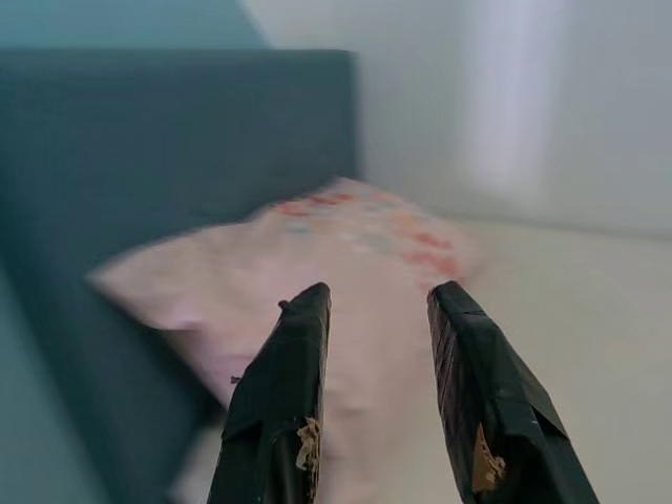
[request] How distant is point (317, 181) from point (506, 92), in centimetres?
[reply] Around 46.6 centimetres.
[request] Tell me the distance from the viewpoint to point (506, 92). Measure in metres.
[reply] Around 0.952 metres.
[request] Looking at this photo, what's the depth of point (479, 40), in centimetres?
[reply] Around 93.1 centimetres.
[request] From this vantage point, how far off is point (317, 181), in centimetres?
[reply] Around 93.5 centimetres.
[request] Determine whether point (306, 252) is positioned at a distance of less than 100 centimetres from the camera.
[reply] Yes.
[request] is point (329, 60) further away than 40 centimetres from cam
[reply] Yes.
